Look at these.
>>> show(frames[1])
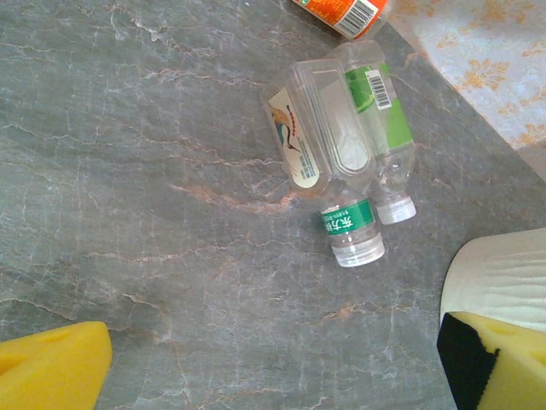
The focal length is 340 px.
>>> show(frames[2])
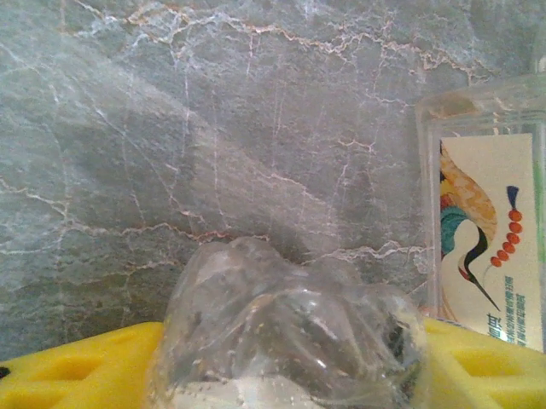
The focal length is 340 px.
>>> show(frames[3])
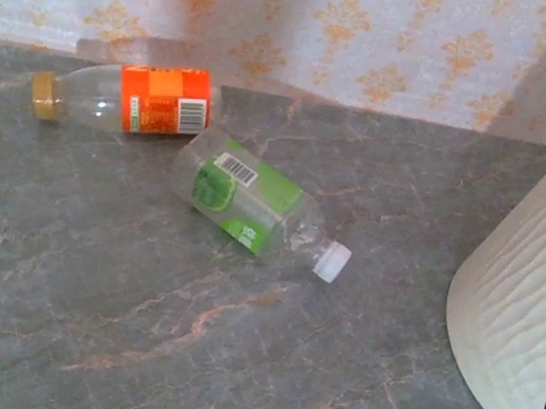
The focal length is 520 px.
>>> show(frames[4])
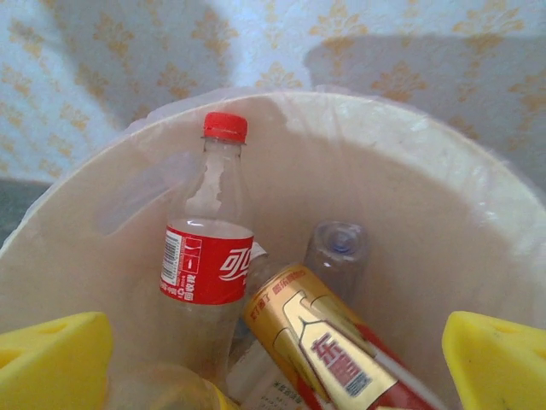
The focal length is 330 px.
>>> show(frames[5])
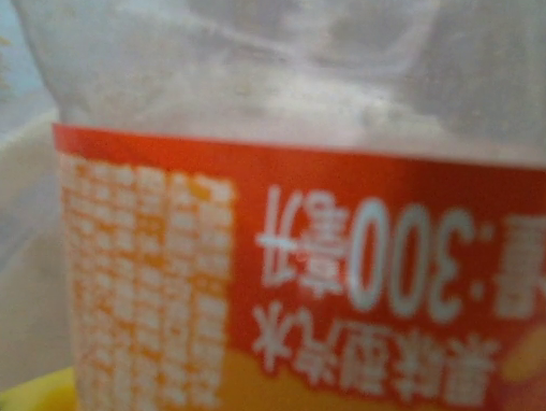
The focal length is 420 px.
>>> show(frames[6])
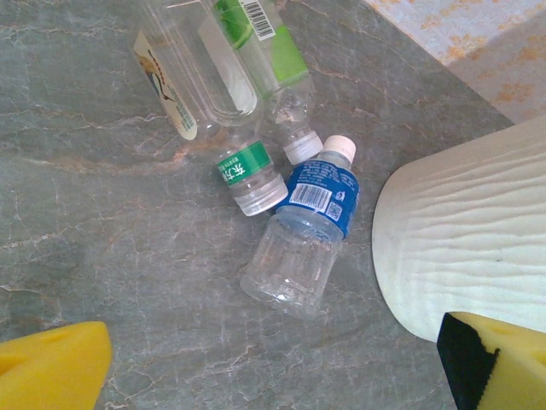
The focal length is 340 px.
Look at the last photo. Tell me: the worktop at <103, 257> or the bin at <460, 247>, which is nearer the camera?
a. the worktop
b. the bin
a
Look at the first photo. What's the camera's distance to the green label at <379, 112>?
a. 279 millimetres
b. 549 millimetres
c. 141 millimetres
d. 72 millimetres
a
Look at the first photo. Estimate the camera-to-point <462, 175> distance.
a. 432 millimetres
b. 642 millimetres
a
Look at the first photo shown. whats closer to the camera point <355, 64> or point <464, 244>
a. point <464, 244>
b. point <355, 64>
b
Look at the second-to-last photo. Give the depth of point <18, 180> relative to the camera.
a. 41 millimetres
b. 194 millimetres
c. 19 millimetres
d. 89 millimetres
b
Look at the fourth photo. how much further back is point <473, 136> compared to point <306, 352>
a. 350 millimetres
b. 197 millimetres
b
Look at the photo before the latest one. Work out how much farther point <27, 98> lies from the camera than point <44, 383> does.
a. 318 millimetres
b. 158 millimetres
a
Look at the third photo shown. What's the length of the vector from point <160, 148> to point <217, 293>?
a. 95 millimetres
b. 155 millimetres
b
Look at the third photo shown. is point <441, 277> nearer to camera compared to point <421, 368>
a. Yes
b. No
b
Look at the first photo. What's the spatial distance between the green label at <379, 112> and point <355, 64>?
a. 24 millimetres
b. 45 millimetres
b
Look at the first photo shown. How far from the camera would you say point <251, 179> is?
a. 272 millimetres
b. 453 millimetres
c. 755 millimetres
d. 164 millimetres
a
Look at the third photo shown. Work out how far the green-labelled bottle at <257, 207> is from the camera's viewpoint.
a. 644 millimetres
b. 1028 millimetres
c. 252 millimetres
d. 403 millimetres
d
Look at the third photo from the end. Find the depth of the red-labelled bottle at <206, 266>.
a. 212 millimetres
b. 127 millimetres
a
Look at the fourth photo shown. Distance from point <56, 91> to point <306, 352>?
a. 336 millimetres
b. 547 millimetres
b
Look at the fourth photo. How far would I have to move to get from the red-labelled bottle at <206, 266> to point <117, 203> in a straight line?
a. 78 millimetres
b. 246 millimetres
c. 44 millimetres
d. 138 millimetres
a
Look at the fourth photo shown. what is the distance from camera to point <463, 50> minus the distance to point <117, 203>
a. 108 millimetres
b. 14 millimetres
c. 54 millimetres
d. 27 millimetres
a
